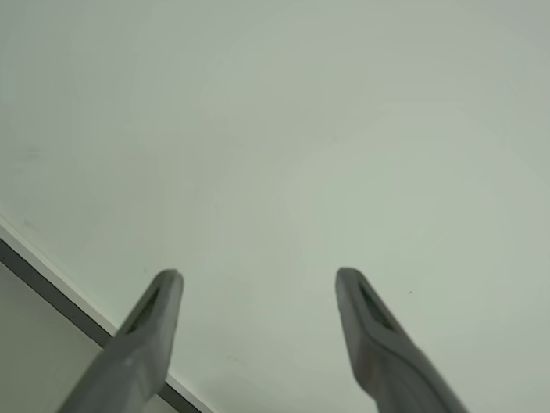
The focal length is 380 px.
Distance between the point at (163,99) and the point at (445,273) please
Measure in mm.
609mm.
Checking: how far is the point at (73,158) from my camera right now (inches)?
23.8in.
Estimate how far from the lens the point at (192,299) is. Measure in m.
0.731m.
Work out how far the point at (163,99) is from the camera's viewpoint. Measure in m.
0.587m.
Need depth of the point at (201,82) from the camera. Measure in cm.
58.4cm.
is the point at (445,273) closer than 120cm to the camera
Yep.
